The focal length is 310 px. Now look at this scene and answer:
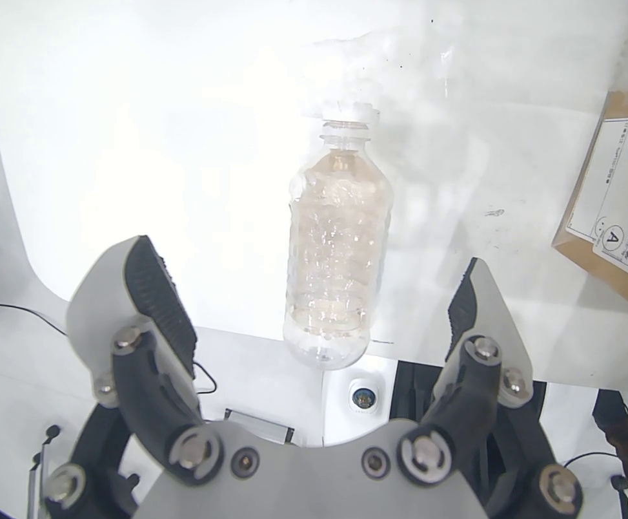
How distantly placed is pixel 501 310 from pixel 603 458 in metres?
1.66

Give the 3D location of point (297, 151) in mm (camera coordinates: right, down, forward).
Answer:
(-12, -80, 227)

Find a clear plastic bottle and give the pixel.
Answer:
(335, 250)

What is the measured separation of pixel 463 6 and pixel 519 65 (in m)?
0.05

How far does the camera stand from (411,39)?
0.611ft

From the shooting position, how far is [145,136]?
0.24 metres

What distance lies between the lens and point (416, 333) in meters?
0.28

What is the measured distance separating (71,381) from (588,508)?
2338 mm

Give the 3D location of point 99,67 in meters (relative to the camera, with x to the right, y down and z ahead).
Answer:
(-0.166, -0.147, 0.222)

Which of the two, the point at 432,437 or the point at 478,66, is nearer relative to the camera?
the point at 432,437

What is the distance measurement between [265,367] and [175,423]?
1.17 meters

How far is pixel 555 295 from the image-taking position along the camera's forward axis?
24.2cm

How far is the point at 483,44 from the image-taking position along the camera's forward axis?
181mm

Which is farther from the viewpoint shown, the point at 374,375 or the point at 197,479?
the point at 374,375

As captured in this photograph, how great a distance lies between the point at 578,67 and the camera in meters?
0.18

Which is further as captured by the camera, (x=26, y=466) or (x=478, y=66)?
(x=26, y=466)

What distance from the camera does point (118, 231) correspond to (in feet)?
0.92

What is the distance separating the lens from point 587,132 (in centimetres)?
19.2
